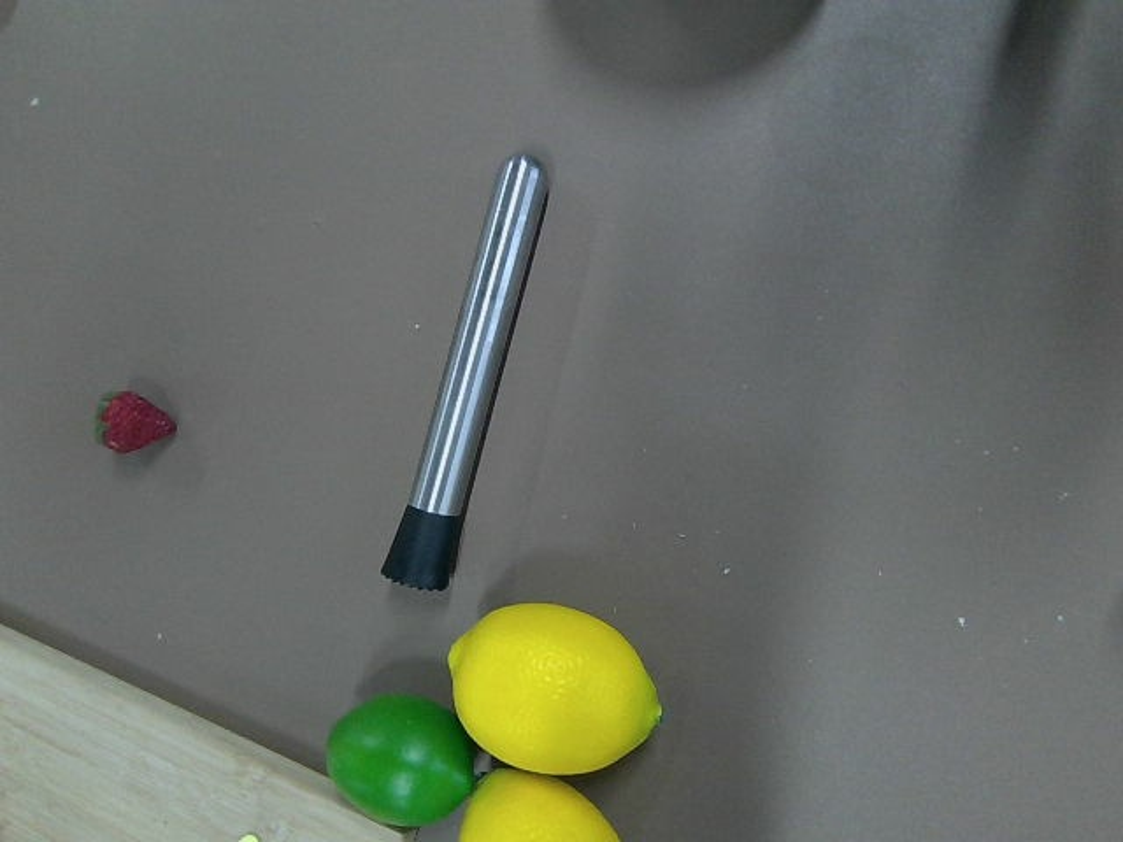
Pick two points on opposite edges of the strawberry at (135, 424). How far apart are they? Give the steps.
Actual size: about 2.9 cm
Edge pixels: (135, 393), (135, 449)
Apparent size = 449 - 393 = 56 px
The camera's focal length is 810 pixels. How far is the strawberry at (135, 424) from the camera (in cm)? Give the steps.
Depth = focal length * actual size / apparent size = 810 * 2.9 / 56 = 41.9 cm
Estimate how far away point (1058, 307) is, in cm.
33.4
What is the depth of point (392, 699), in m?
0.37
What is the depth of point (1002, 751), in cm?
33.1
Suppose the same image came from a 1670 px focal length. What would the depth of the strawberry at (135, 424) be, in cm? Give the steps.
Depth = focal length * actual size / apparent size = 1670 * 2.9 / 56 = 86.5 cm
